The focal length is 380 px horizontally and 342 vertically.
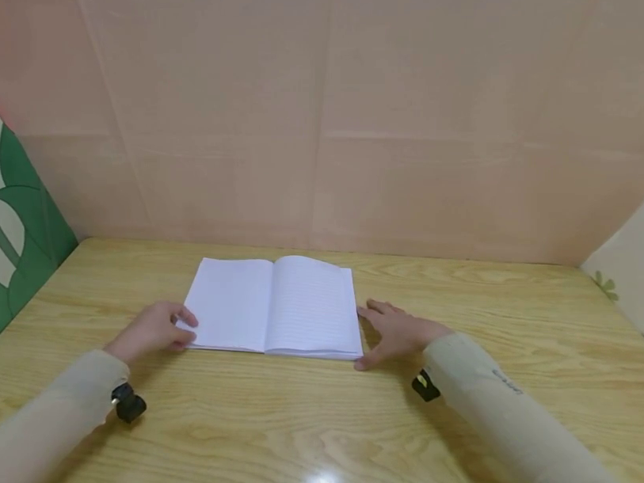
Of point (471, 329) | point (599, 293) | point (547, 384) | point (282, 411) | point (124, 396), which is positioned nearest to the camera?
point (124, 396)

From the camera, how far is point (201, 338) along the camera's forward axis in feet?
1.828

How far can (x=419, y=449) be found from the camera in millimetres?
483

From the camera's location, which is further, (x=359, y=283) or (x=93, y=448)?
(x=359, y=283)

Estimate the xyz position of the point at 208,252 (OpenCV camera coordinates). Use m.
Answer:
(-0.227, 0.024, 0.732)

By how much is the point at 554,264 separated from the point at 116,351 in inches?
31.49

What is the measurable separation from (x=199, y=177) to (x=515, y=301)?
23.55 inches

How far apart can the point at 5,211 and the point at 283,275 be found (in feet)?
1.551

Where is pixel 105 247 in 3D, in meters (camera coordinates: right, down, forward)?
(-0.446, 0.016, 0.720)

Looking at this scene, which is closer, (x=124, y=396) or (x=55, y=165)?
(x=124, y=396)

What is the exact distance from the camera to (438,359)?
46.4 cm

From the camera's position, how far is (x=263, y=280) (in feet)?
2.208

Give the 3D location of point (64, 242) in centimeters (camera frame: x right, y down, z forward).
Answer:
(-51.9, 0.4, 69.3)

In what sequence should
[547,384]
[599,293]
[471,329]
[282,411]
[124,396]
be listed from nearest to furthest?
[124,396] → [282,411] → [547,384] → [471,329] → [599,293]

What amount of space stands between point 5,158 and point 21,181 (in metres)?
0.051

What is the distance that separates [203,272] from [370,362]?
0.333 meters

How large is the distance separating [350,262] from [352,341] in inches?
7.92

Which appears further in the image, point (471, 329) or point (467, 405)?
point (471, 329)

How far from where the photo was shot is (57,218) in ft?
2.194

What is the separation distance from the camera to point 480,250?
80.3 cm

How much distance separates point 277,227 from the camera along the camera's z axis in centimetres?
72.4

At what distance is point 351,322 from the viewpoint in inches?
24.62

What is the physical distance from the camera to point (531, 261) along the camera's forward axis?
0.820 meters
